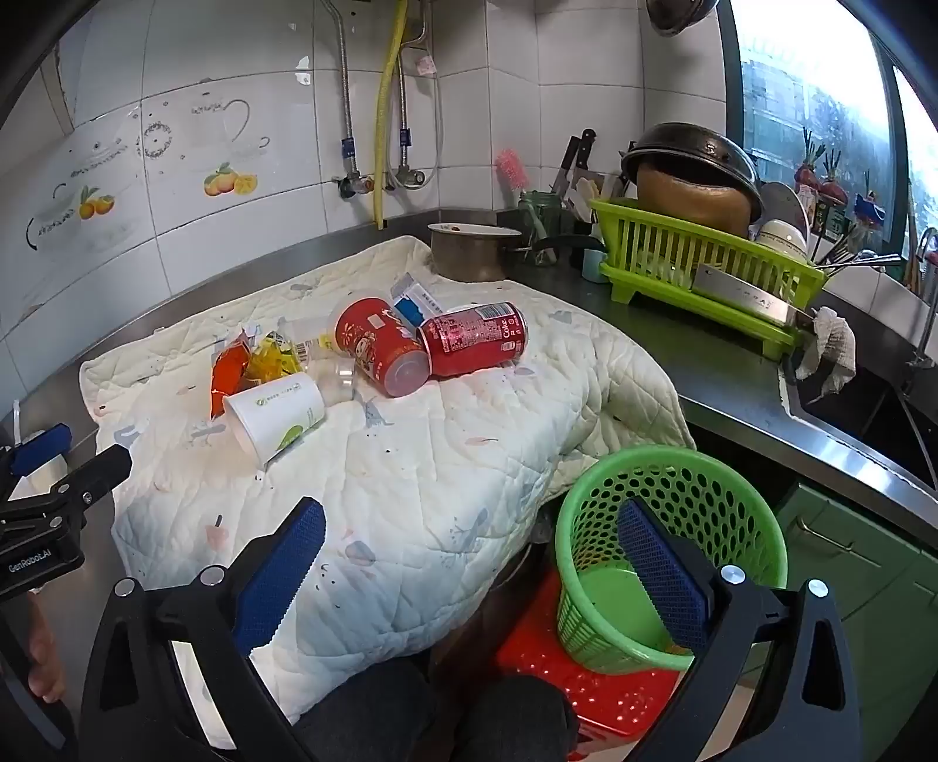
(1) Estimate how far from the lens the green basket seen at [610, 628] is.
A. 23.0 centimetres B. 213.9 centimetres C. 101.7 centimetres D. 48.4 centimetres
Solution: A
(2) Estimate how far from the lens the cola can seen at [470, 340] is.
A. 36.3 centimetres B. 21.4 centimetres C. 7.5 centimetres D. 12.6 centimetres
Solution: A
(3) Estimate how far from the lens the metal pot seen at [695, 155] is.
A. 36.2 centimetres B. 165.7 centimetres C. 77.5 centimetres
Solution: A
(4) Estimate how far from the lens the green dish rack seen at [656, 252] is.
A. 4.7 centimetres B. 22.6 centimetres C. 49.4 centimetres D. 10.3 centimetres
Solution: C
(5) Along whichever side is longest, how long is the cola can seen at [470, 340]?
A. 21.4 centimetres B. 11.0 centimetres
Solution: B
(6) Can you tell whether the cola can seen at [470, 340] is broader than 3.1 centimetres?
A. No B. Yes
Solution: B
